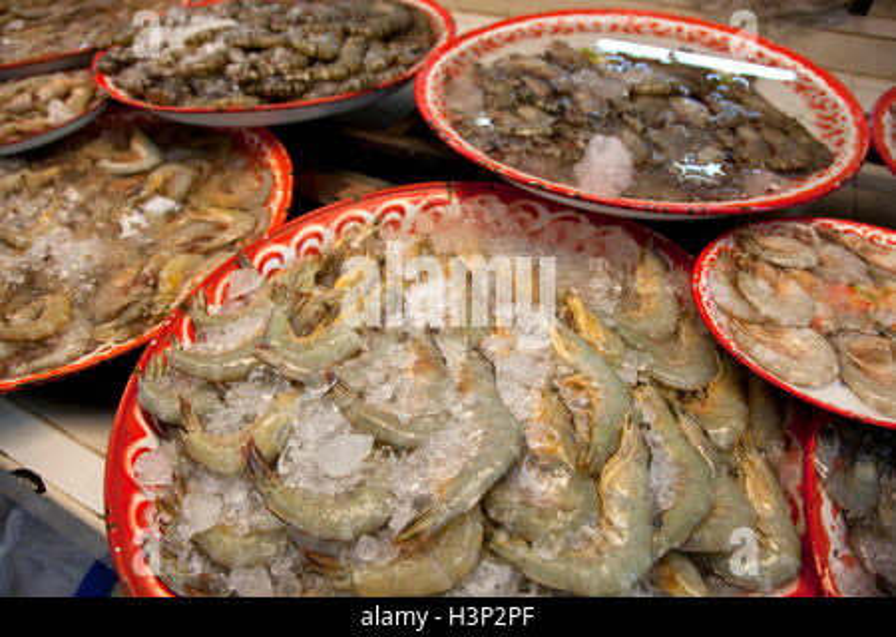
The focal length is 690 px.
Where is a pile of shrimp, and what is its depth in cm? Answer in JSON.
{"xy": [458, 430], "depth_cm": 42.1}
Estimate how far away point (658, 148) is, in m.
0.569
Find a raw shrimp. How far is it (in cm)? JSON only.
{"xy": [486, 452], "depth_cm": 39.7}
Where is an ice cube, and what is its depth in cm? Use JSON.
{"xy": [343, 454], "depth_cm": 40.8}
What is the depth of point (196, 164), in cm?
73.3
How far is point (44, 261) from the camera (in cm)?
63.8
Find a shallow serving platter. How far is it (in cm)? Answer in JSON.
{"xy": [297, 247], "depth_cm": 58.2}
